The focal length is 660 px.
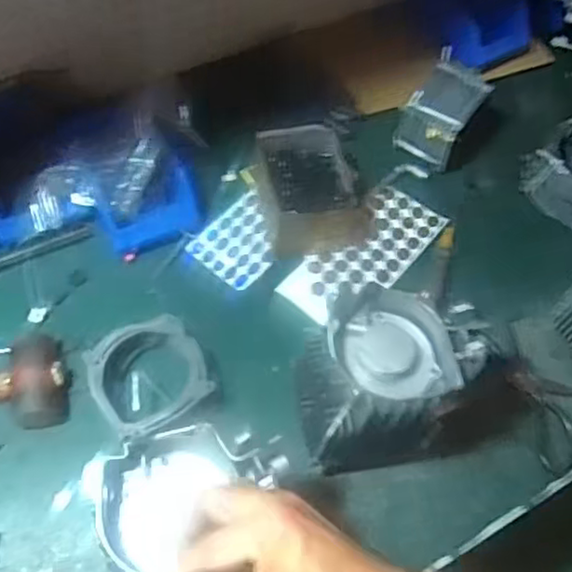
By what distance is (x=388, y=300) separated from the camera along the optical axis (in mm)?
630

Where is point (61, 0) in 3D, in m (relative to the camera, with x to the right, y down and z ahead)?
(-0.272, -0.347, 0.813)

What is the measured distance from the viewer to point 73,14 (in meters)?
0.831

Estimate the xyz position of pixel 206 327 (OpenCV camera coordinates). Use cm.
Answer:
(-9.8, 5.1, 81.4)

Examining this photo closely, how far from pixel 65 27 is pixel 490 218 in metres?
0.617

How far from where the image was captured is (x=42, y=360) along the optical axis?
71.0 cm

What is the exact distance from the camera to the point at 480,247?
3.053 feet

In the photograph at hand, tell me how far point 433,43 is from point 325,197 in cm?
32.7

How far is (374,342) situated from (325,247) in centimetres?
29.7

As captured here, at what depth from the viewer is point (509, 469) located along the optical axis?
0.777 m

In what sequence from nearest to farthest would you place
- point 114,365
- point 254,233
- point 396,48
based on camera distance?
point 114,365 → point 254,233 → point 396,48

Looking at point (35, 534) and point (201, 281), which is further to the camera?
point (201, 281)

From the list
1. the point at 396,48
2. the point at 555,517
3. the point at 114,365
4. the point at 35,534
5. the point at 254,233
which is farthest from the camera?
the point at 555,517

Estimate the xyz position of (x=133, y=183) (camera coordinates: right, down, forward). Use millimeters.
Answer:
(-183, -122, 798)

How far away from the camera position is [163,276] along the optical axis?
83.7 cm

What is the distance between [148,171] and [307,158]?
0.208m

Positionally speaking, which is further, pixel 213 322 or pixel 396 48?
pixel 396 48

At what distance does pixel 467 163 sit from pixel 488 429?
0.405 meters

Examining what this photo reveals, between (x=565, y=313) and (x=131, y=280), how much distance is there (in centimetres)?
54.6

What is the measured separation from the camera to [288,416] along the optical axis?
0.772 m

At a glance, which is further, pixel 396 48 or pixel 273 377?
pixel 396 48

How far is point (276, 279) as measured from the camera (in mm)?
848

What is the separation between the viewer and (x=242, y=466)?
1.790ft
